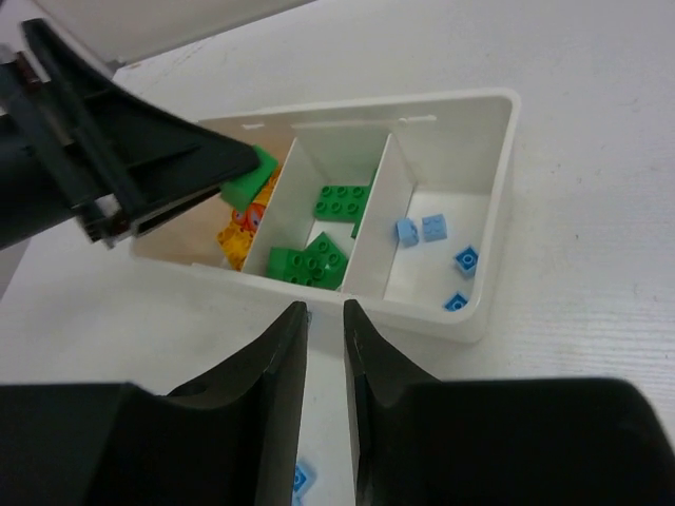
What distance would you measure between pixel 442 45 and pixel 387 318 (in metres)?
0.295

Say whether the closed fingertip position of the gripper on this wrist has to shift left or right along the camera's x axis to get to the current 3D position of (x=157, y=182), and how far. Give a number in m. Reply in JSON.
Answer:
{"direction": "left", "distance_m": 0.089}

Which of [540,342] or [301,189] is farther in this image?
[301,189]

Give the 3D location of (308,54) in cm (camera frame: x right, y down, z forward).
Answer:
(-3.7, -24.3, 49.8)

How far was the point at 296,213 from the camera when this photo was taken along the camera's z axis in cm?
35.1

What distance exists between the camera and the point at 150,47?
0.725m

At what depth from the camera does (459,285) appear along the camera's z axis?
296 mm

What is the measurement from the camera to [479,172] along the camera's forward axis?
0.303m

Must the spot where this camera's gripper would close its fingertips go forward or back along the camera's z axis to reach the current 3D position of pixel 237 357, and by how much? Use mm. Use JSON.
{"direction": "back", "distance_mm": 56}

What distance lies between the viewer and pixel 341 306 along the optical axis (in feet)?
0.754

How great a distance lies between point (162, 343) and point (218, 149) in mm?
253

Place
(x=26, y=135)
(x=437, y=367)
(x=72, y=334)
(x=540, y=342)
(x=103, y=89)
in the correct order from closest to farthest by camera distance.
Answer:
(x=26, y=135)
(x=103, y=89)
(x=540, y=342)
(x=437, y=367)
(x=72, y=334)

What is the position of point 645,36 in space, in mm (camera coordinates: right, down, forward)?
(233, -167, 313)

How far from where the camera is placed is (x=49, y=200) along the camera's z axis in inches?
7.69

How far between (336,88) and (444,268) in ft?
0.827

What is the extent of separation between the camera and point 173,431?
0.134 feet

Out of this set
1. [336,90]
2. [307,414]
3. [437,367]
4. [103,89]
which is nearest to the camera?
[103,89]

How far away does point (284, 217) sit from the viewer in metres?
0.337

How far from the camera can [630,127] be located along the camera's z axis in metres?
0.290

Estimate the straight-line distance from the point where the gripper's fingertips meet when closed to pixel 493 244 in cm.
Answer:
11.1

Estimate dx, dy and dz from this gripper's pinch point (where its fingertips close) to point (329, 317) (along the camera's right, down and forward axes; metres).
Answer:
(-0.003, 0.031, 0.188)

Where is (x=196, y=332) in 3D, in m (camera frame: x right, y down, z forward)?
(-0.136, 0.073, 0.397)

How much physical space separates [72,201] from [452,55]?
0.351 metres

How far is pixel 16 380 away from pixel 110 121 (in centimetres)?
46.0

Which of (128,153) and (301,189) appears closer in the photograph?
(128,153)

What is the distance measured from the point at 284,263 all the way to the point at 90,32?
2.349 ft
